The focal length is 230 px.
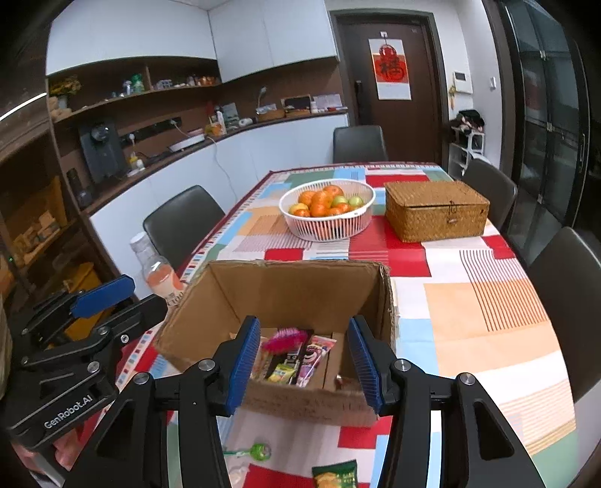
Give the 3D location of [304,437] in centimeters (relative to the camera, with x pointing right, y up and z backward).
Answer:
(0.0, -22.8, -23.0)

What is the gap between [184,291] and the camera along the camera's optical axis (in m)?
0.260

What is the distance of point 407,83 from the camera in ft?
5.253

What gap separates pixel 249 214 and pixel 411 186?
1.717ft

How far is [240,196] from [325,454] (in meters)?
1.838

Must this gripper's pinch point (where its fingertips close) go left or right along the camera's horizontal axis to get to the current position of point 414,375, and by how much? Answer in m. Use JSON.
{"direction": "right", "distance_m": 0.037}

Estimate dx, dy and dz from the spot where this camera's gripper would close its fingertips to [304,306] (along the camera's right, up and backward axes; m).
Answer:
(-0.001, -0.029, -0.184)

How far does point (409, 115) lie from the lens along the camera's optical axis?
181.3cm

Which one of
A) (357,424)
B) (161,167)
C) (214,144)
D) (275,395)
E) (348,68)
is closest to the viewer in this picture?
(275,395)

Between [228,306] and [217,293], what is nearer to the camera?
[217,293]

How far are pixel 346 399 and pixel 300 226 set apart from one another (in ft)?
1.473

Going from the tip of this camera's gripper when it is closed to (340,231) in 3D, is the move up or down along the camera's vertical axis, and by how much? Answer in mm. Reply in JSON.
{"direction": "up", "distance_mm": 100}

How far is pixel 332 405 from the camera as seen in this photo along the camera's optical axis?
15.9 cm

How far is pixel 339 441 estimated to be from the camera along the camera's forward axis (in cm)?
21.9

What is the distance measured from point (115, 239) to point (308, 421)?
3.378ft

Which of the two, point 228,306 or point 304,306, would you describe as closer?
point 304,306

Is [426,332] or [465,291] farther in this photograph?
[465,291]

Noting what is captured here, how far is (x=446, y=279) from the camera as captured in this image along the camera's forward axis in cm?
39.2

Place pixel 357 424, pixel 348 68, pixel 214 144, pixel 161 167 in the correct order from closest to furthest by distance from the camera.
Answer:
pixel 357 424 → pixel 161 167 → pixel 214 144 → pixel 348 68

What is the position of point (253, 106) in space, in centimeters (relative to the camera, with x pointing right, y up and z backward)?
(-49.6, 150.5, -189.4)

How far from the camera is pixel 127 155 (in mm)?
1095

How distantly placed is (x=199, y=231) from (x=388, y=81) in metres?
2.165

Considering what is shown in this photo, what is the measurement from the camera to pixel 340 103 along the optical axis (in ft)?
5.662

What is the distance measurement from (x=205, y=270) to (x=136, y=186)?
94.2 cm

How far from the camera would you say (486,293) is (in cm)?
33.8

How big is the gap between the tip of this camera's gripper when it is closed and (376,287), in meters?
0.159

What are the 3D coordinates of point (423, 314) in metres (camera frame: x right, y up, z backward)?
(0.202, -0.094, -0.345)
